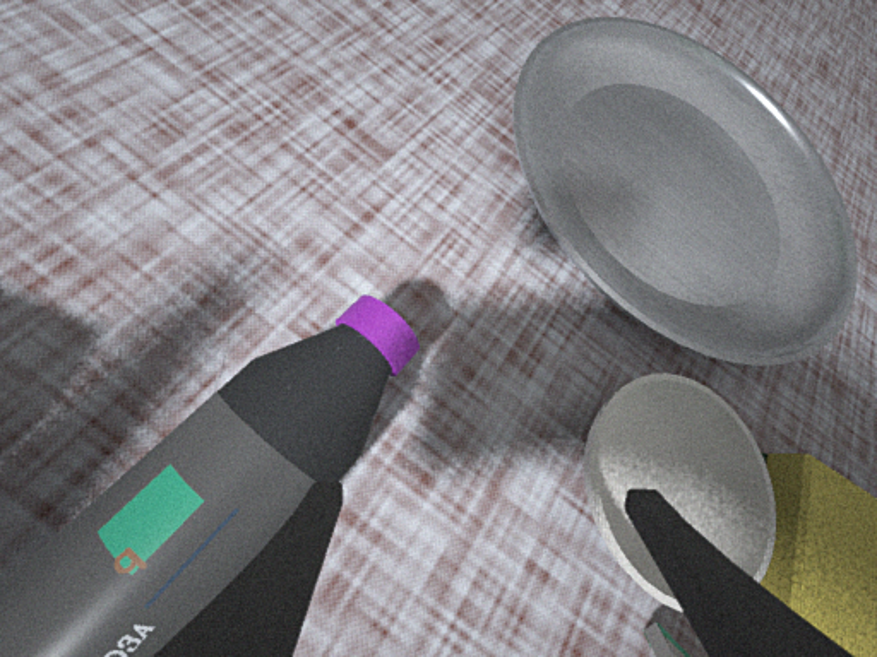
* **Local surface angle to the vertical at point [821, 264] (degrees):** 67°
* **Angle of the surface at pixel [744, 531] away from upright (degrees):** 28°
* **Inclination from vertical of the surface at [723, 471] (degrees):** 41°
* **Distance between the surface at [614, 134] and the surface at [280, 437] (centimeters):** 26.3 cm
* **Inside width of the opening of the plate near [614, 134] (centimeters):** 24.1 cm
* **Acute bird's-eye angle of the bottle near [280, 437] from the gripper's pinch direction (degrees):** 52°
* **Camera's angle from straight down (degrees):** 23°
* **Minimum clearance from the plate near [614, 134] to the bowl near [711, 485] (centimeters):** 1.9 cm
